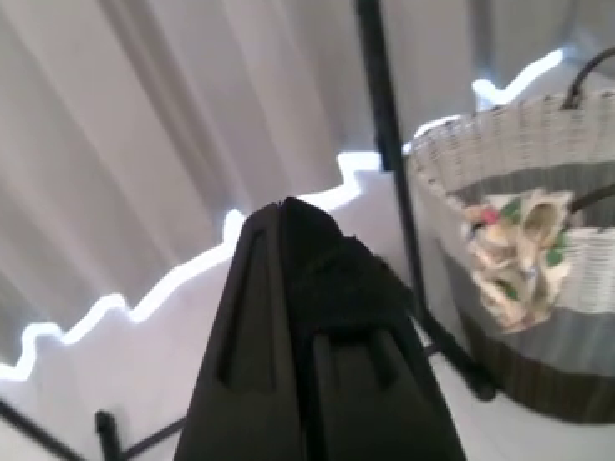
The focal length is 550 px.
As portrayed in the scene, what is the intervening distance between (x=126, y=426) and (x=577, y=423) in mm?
865

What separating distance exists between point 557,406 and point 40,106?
1.08 m

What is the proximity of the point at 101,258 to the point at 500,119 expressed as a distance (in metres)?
0.92

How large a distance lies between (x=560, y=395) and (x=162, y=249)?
91.3 cm

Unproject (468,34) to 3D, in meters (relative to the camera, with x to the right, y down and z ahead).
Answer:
(0.401, -0.497, 1.440)

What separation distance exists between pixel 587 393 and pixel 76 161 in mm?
1033

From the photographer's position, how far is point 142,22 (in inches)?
40.70

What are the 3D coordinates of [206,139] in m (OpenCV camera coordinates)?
(-0.236, -0.210, 1.242)

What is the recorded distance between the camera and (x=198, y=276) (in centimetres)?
138.6

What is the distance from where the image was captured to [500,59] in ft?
5.14

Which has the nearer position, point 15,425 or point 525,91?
point 15,425

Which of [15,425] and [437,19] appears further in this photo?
[437,19]

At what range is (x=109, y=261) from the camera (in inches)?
50.82

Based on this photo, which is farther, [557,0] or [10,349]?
[557,0]

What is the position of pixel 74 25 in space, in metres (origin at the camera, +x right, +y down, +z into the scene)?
(-0.438, -0.386, 0.975)

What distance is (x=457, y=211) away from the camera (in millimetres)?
752

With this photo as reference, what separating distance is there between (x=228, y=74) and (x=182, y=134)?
0.17 metres

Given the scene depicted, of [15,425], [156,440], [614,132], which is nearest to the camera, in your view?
[15,425]

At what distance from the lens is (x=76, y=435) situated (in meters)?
1.14

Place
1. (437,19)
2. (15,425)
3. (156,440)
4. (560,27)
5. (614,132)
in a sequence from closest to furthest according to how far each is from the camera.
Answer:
(15,425), (614,132), (156,440), (437,19), (560,27)

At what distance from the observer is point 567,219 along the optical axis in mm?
659

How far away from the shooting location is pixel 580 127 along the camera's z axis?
35.51 inches

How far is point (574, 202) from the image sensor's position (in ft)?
2.16
